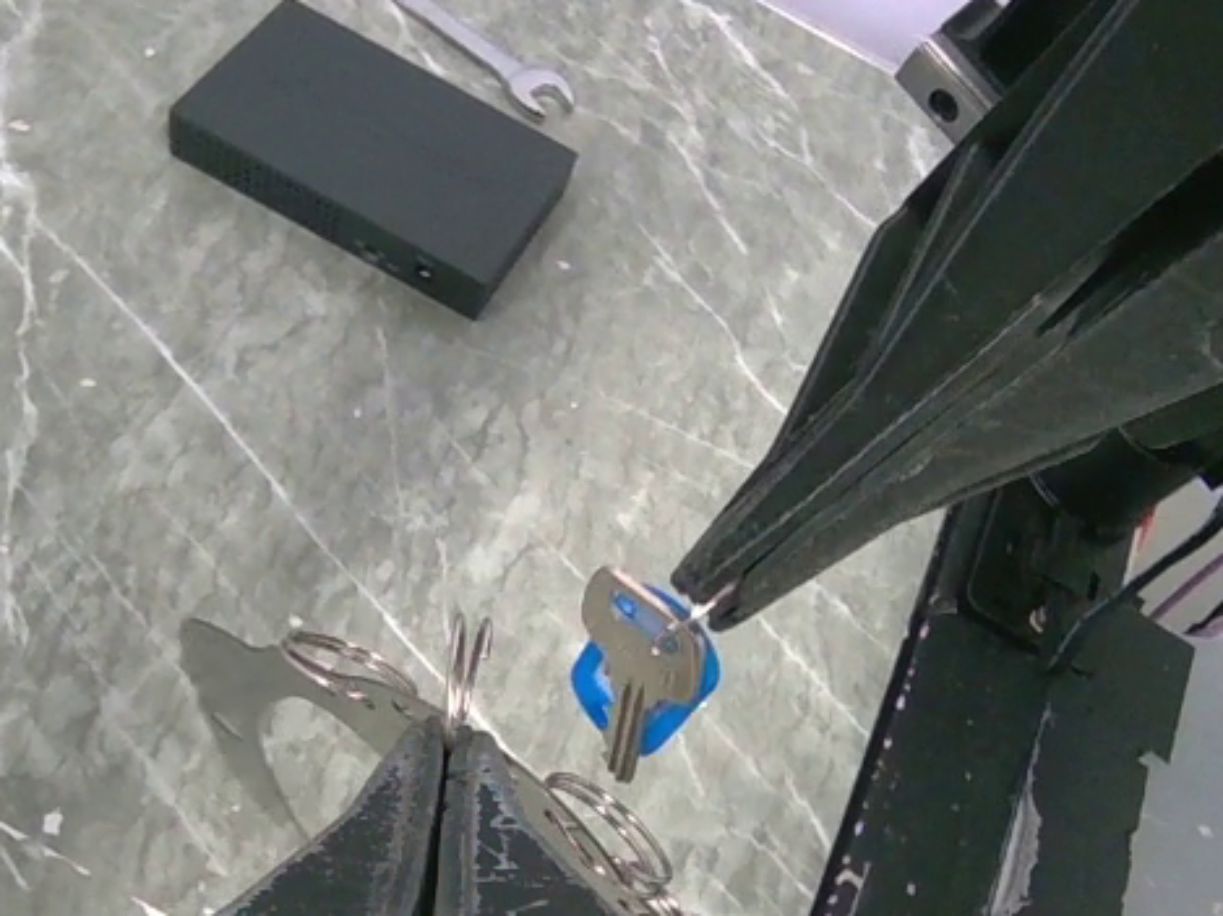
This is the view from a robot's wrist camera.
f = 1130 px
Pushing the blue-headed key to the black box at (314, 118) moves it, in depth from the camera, farther
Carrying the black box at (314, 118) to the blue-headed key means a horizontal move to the right in the frame.
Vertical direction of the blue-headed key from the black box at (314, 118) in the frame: down
